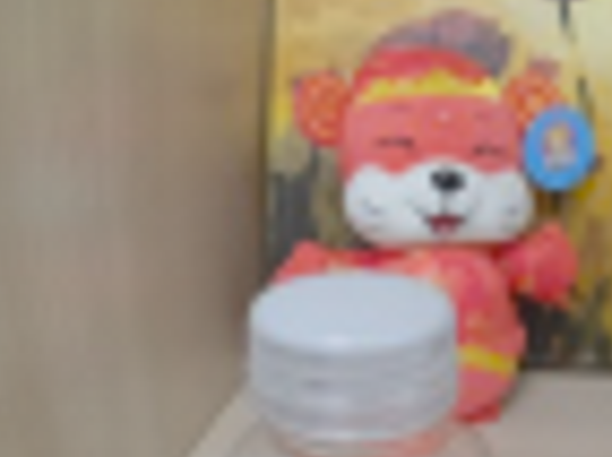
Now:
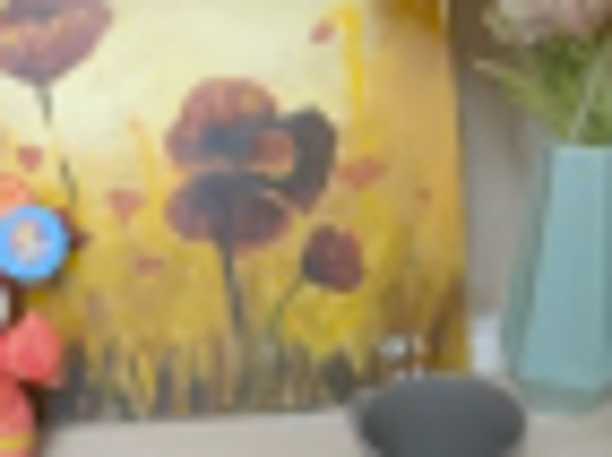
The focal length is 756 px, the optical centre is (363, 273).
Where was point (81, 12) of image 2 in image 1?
out of view
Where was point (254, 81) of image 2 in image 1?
out of view
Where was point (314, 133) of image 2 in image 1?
out of view
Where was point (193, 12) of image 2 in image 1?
out of view
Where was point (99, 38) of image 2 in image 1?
out of view
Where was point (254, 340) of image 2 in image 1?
out of view
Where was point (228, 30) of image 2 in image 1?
out of view
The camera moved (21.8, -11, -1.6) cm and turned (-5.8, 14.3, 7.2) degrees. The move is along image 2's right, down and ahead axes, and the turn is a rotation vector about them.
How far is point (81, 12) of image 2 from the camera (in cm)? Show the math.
Match in image 1: out of view, so can't triangulate
Depth ≈ 48.7 cm
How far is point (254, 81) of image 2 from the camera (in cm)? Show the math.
Match in image 1: out of view, so can't triangulate
Depth ≈ 50.7 cm
